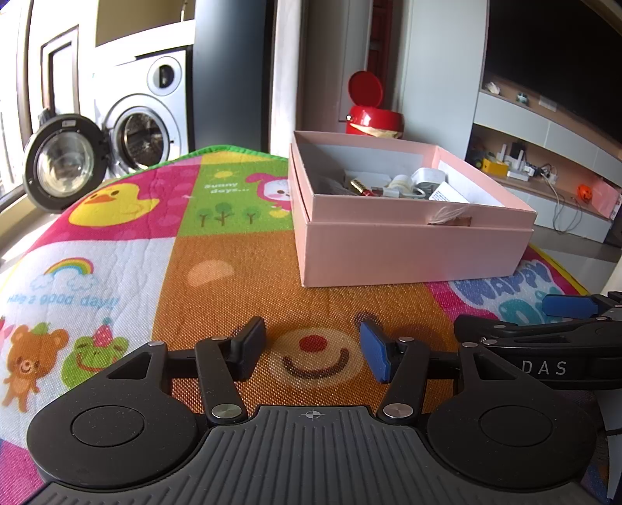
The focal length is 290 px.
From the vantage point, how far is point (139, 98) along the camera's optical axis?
1.01 metres

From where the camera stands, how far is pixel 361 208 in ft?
0.57

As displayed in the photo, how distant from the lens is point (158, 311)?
0.17 meters

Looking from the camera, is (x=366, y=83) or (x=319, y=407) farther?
(x=366, y=83)

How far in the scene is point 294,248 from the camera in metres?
0.24

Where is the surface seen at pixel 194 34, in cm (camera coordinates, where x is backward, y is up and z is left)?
(-86.9, 91.7, 48.5)

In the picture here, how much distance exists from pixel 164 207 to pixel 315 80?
3.900 ft

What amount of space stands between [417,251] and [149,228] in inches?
9.51

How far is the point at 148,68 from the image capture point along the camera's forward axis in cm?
93.3

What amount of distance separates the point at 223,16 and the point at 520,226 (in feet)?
4.06

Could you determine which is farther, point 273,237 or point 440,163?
point 440,163

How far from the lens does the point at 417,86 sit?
1.30 meters

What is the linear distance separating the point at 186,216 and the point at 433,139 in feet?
5.12

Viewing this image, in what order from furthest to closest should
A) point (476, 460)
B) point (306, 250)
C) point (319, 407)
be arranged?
1. point (306, 250)
2. point (319, 407)
3. point (476, 460)

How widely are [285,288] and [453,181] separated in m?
0.25

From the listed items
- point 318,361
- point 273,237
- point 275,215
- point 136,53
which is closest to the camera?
point 318,361

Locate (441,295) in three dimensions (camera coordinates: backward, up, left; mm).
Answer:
(-205, -30, -98)

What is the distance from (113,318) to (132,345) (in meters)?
0.03

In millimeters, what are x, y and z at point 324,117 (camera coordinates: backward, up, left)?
(-1280, 659, -58)

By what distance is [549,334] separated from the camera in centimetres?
9.6

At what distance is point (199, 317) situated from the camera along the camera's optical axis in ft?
0.56

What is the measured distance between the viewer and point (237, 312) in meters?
0.18

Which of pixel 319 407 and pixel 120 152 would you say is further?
pixel 120 152
